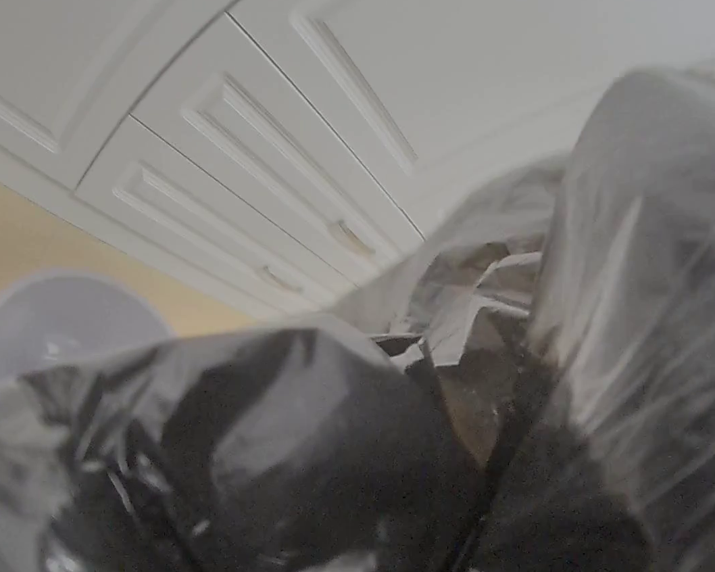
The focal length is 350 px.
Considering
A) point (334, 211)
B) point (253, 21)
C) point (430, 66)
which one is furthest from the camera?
point (334, 211)

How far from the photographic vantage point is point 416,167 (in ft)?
1.77

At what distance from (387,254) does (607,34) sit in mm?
528

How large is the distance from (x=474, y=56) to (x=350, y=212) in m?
0.31

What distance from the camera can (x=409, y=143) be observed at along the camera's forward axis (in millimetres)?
502

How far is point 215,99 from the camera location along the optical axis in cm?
41.9

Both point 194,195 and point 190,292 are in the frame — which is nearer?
point 194,195

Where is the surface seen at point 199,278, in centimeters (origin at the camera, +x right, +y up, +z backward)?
(-32.0, 1.8, -69.8)

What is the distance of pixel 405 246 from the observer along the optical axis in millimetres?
688

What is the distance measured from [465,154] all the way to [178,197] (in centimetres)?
45.1

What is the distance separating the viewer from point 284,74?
0.41m

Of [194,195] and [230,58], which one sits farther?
[194,195]

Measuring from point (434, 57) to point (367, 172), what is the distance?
0.644 feet

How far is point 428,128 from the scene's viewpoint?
0.48 meters

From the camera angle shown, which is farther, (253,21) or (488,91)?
(488,91)

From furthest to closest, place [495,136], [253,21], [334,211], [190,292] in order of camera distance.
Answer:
[190,292], [334,211], [495,136], [253,21]

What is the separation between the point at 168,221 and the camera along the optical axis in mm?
569

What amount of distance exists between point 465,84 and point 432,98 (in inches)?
1.90

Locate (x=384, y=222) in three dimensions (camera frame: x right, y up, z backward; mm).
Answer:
(47, 114, -627)

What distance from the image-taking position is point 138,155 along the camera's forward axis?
0.46 meters

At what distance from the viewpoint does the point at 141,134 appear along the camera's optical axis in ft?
1.44

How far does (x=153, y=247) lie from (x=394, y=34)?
51.8cm

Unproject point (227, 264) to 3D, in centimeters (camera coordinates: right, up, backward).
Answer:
(-25.1, 4.3, -67.5)
